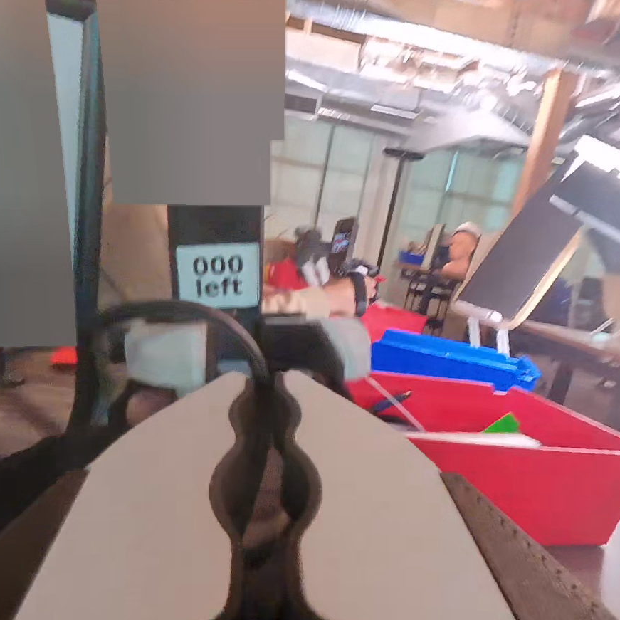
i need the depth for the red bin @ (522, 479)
48.1 centimeters
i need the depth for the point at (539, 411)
67.1 centimeters
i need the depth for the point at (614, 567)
50.8 centimeters
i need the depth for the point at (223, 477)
9.1 centimeters
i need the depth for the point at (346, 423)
10.6 centimeters
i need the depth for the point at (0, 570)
6.8 centimeters
